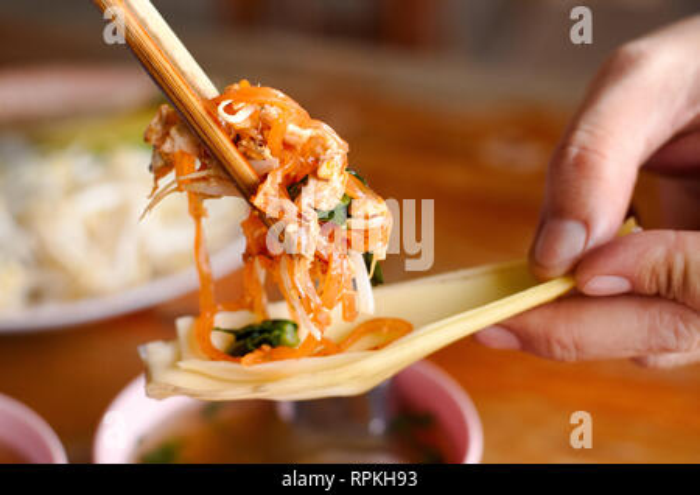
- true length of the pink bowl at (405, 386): 112 millimeters
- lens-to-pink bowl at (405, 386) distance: 320 millimeters
